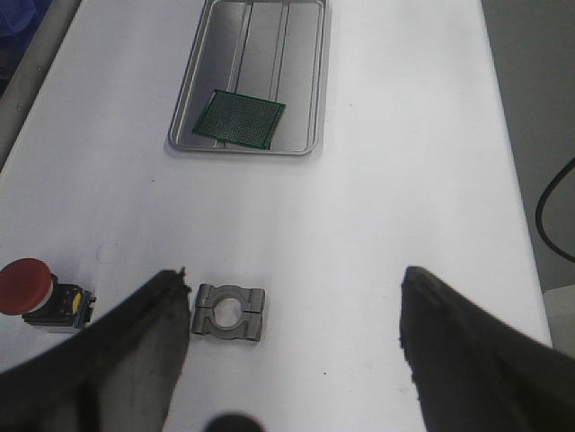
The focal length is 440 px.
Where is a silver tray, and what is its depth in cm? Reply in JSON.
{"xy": [262, 49], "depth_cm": 49.3}
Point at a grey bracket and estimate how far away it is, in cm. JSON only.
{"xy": [252, 299], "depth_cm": 34.3}
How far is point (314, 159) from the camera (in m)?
0.42
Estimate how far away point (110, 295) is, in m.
0.36
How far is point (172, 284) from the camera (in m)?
0.10
